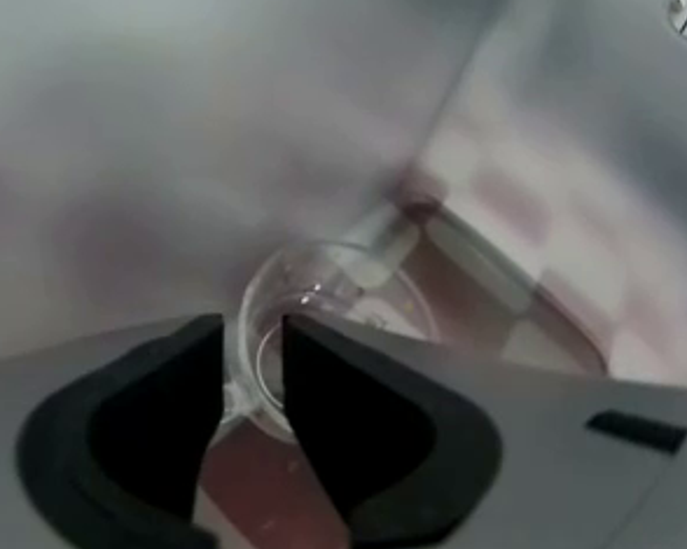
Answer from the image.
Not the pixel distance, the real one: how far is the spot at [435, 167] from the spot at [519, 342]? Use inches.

6.5 inches

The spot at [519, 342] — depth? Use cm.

27.7 centimetres

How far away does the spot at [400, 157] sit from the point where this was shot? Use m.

0.277 metres

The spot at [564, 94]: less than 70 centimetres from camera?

yes

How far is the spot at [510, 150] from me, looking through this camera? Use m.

0.353 metres

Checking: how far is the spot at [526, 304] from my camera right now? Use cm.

29.2 centimetres

